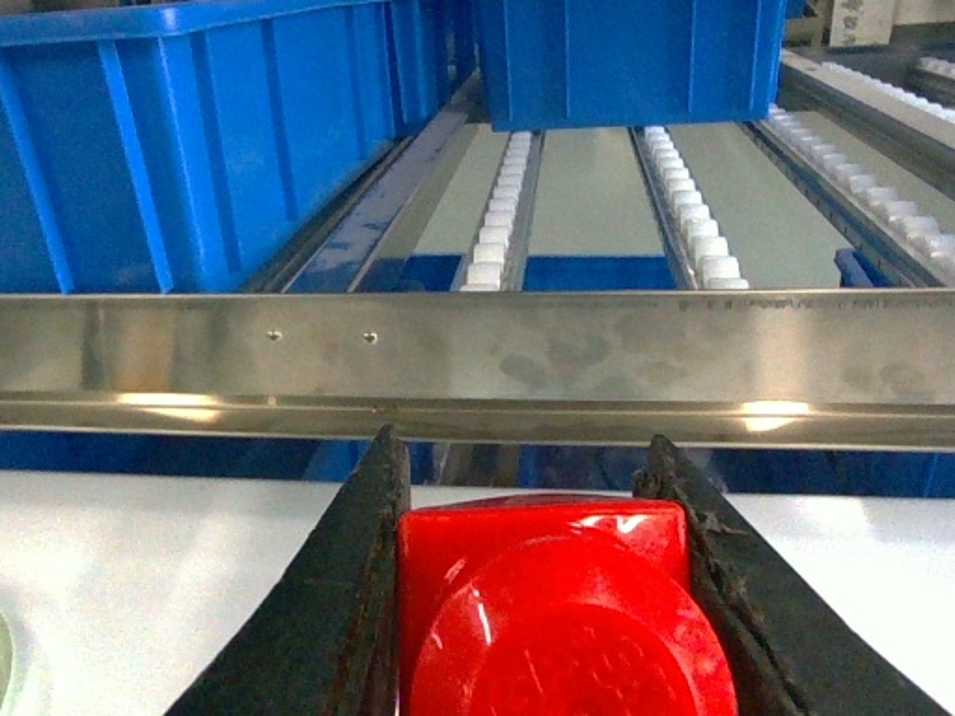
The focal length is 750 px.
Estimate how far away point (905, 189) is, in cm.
62.3
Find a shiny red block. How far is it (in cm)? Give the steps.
Position in the image: (547, 605)
Edges: (400, 605), (696, 605)
Size in the image = 696 - 400 = 296 px
Real size ~ 2.9 cm
Distance = focal length * real size / size in the image = 750 * 2.9 / 296 = 7.3 cm
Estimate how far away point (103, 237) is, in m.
0.421
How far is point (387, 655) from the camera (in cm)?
7.4
